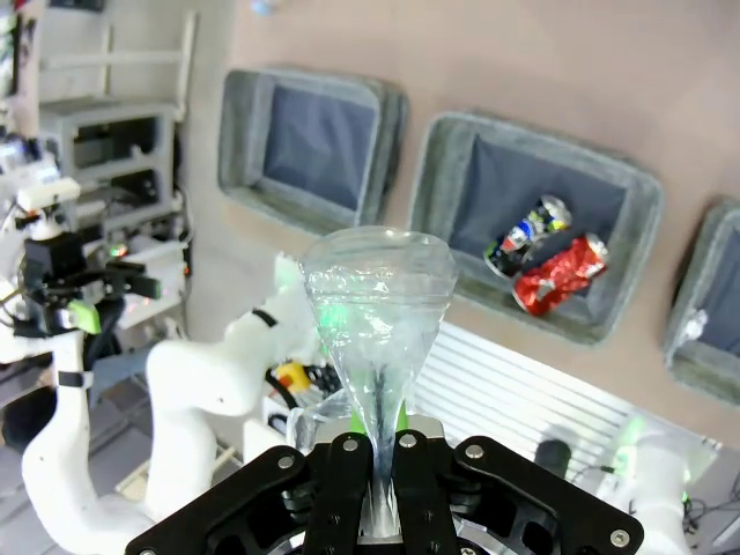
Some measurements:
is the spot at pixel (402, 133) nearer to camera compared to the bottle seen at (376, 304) No
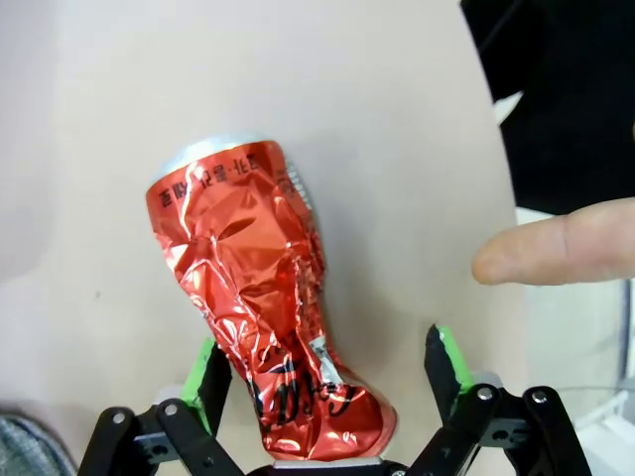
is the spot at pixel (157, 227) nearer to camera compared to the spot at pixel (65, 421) Yes
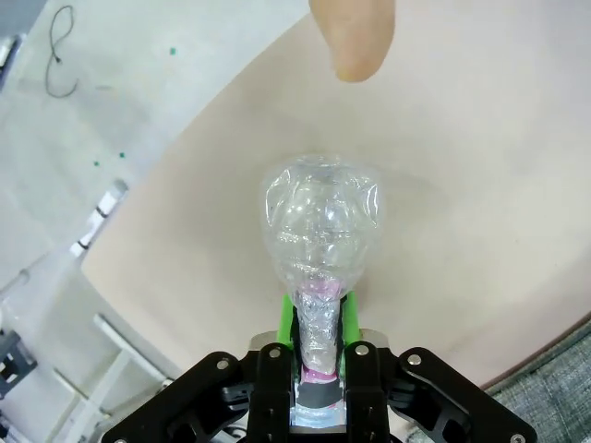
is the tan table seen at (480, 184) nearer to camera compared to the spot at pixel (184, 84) Yes
